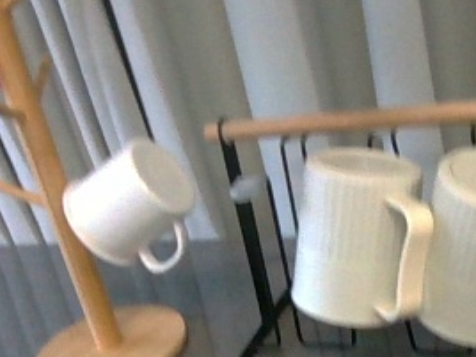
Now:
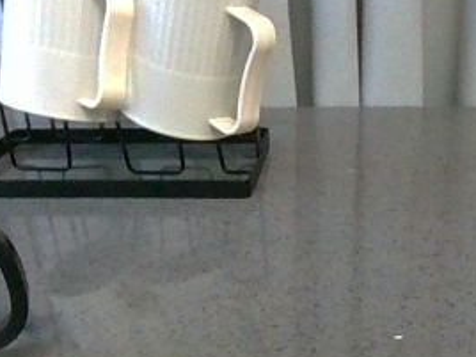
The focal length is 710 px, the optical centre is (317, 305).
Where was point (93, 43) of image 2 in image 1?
[390, 256]
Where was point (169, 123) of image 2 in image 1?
[468, 330]
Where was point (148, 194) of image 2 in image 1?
out of view
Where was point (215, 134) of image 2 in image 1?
out of view
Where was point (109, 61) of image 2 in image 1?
[407, 277]
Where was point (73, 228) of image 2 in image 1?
out of view
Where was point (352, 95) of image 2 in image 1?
out of view
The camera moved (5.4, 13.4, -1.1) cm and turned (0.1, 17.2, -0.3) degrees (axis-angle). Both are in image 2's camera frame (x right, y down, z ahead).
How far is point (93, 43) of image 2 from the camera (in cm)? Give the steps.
Same point in image 1: (390, 256)
Lens distortion: small
Without the rotation = (390, 256) rotated by (-0.1, -17.2, 0.3) degrees = (175, 256)
Parallax in y = 256 − 43 = 213 px
Pixels from centre = 256 − 305 = -49 px
Depth = (focal length × move down − pixels from centre × move ahead) / parallax = (710 × 13.4 − (-49) × (-1.1)) / 213 = (9514 − 53.9) / 213 = 9460.1 / 213 = 44.4 cm
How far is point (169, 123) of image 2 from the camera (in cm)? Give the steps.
Same point in image 1: (468, 330)
Lens distortion: small
Without the rotation = (468, 330) rotated by (-0.1, -17.2, 0.3) degrees = (252, 331)
Parallax in y = 331 − 123 = 208 px
Pixels from centre = 331 − 305 = 26 px
Depth = (focal length × move down − pixels from centre × move ahead) / parallax = (710 × 13.4 − 26 × (-1.1)) / 208 = (9514 − (-28.6)) / 208 = 9542.6 / 208 = 45.9 cm
